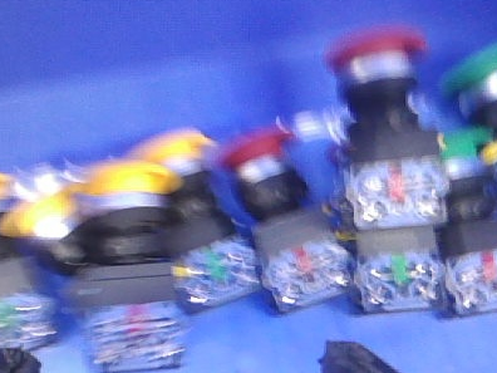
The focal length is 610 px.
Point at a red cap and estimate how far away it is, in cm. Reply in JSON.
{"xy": [266, 141], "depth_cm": 25.5}
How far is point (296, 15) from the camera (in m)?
0.288
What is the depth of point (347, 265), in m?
0.253
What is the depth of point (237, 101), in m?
0.293
